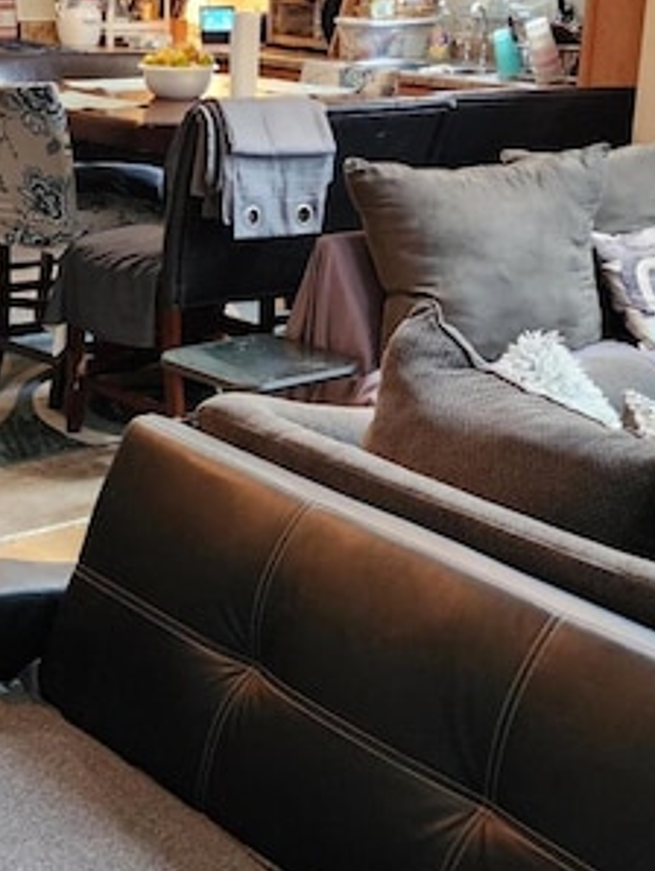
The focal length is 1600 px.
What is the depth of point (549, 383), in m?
2.396
